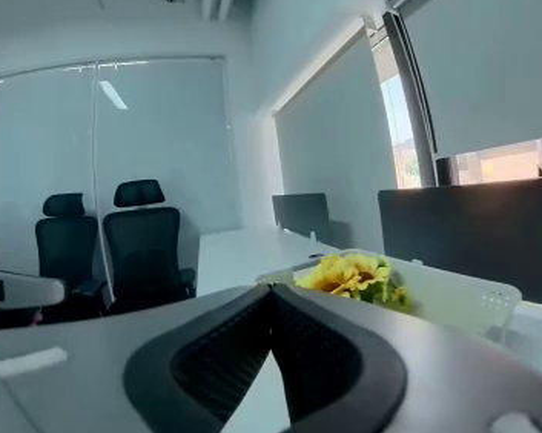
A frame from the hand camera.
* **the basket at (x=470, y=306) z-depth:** 257mm.
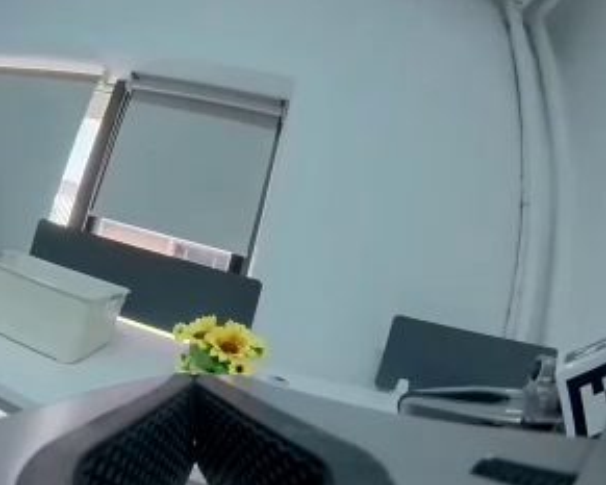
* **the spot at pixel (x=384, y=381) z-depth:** 1006mm.
